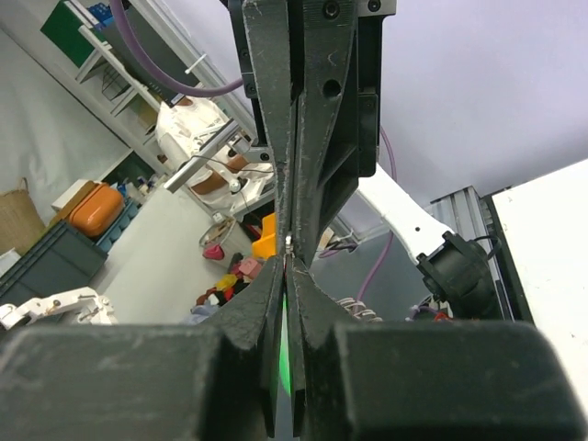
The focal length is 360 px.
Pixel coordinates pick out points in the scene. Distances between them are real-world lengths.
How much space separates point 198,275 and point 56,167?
3.951ft

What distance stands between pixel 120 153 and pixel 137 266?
3.142 feet

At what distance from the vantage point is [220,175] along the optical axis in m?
1.500

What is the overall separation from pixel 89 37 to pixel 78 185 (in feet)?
3.179

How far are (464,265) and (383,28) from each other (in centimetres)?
40.4

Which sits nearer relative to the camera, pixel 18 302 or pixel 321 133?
pixel 321 133

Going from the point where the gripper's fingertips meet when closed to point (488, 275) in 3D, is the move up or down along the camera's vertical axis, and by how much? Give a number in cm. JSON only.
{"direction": "down", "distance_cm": 6.2}

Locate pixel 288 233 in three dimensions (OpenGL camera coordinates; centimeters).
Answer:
(-0.2, -0.6, -15.6)

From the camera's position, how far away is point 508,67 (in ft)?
1.951

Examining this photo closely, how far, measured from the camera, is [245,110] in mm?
709

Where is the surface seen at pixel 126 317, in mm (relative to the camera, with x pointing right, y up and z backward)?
(-1023, -606, -2217)

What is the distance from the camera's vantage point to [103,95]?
268.6 cm

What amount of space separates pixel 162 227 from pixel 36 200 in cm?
78.5

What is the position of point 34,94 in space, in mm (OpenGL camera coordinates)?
(-1761, 855, -2443)

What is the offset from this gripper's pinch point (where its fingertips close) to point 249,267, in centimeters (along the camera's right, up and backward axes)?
(-30.8, -33.5, -249.3)

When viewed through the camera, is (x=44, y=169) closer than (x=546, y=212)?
No

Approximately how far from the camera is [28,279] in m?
1.827

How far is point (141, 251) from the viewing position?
2.456 metres

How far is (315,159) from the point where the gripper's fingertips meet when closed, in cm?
4.8

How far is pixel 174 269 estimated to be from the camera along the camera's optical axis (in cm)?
258.0

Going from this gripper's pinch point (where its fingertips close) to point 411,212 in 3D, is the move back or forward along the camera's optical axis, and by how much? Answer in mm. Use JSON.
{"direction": "forward", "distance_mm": 368}

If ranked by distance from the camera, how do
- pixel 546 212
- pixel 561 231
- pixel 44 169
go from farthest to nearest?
1. pixel 44 169
2. pixel 546 212
3. pixel 561 231

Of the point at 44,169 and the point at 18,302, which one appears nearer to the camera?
the point at 18,302

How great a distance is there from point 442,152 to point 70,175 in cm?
250.9

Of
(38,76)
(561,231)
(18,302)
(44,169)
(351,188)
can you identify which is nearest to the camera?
(351,188)

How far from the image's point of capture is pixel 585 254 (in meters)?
0.512

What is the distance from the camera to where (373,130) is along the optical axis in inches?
7.68
